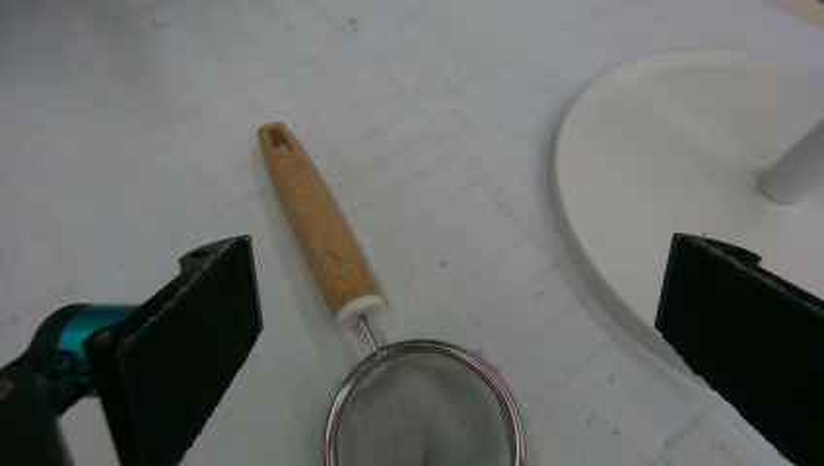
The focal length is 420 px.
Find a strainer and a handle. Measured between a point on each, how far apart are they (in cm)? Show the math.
Strainer: at (422, 412), depth: about 16.0 cm
Handle: at (331, 249), depth: about 17.7 cm
Gap across the image: about 7.2 cm
Depth gap = 17.7 - 16.0 = 1.7 cm
Straight-line distance = sqrt(gap across the image^2 + depth gap^2) = sqrt(7.2^2 + 1.7^2) = 7.4 cm
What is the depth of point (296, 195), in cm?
19.4
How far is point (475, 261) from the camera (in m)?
0.193
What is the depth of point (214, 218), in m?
0.209
